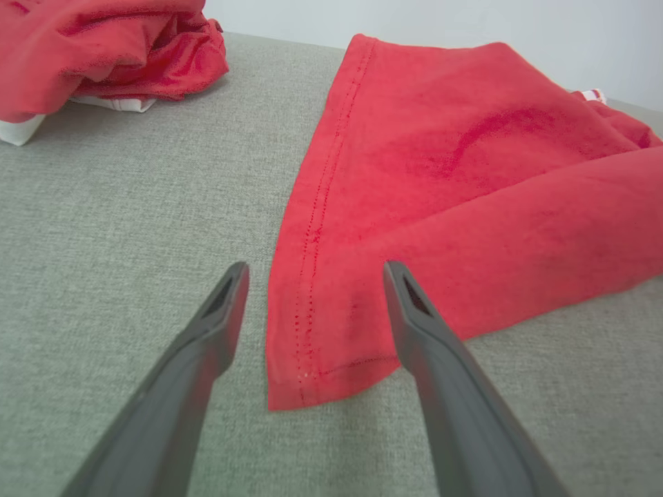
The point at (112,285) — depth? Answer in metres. 0.122 metres, roughly.
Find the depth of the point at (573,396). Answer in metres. About 0.133 metres.
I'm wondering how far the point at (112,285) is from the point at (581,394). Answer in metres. Around 0.185 metres, point to point.
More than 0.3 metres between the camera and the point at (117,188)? no
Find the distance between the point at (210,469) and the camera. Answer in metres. 0.101 metres or so.
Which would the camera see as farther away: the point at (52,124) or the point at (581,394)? The point at (52,124) is more distant.
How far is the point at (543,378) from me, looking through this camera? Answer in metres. Depth: 0.135 metres.
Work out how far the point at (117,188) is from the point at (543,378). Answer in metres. approx 0.197 metres
